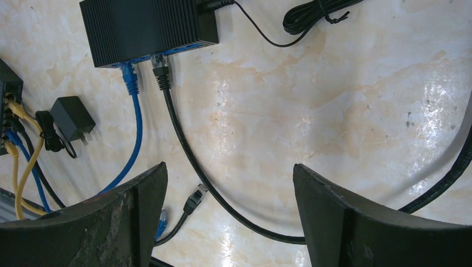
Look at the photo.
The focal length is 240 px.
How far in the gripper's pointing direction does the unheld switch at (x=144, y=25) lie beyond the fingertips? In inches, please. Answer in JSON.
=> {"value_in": 5.2}
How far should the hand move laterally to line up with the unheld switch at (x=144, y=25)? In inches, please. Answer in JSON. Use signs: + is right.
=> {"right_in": -3.1}
